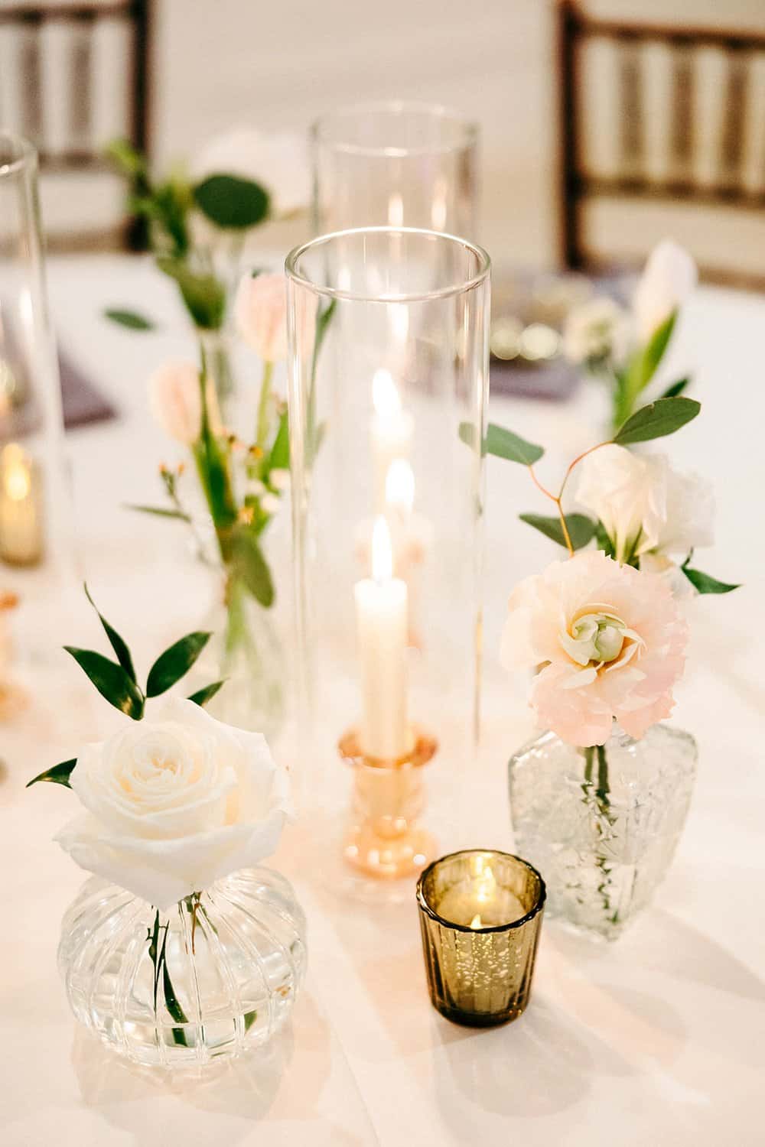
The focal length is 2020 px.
<question>does the cut crystal square vase at (x=601, y=821) sit further than 140 cm away from the lens
Answer yes or no.</question>
<answer>No.</answer>
<question>Please tell me the depth of point (x=161, y=887) as seen from the camera. I need it in centimetres.</question>
<answer>68.4 cm.</answer>
<question>how far apart the flower arrangement in glass vase at (x=609, y=672) and the amber glass votive holder at (x=480, y=934)
I need it in centimetres.</question>
<answer>10.7 cm.</answer>
<question>Range to the amber glass votive holder at (x=480, y=934) (centimetres)?</question>
<answer>72.6 cm.</answer>
<question>How far back from the lens is point (x=268, y=670) (centimetres)?</question>
<answer>91.4 cm.</answer>
<question>Compute the depth of the flower arrangement in glass vase at (x=609, y=672) in camera coordinates. I need it in centimetres.</question>
<answer>70.6 cm.</answer>
<question>The clear ribbed glass bud vase at (x=185, y=967) is how far from the camera (centimetres)?</question>
<answer>74.3 cm.</answer>
